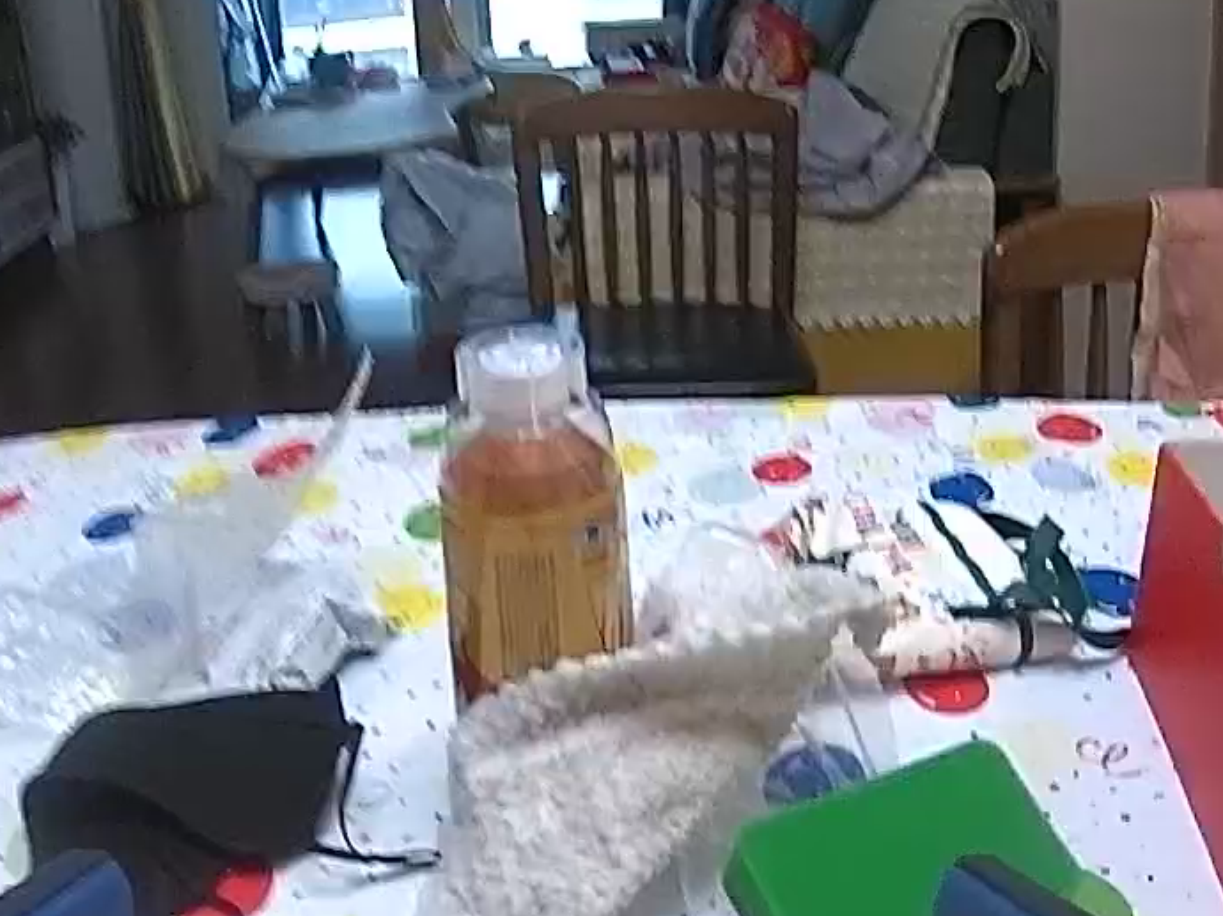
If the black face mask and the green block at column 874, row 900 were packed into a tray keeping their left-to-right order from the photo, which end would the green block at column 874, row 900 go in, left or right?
Right.

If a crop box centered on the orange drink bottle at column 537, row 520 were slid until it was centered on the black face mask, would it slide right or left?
Left.

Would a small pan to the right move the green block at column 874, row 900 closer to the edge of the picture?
No.

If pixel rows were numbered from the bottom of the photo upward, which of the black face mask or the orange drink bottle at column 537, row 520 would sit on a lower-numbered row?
The black face mask.

